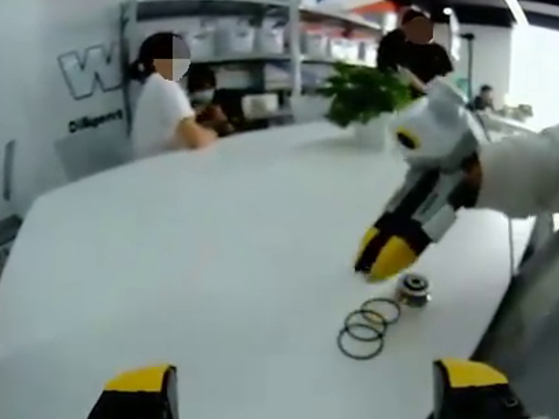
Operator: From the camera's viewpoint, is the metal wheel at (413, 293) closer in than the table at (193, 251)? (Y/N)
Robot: Y
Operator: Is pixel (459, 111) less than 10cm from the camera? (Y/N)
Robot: N
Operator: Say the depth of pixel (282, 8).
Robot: 224.5cm
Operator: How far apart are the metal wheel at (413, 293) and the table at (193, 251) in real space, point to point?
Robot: 31.1cm
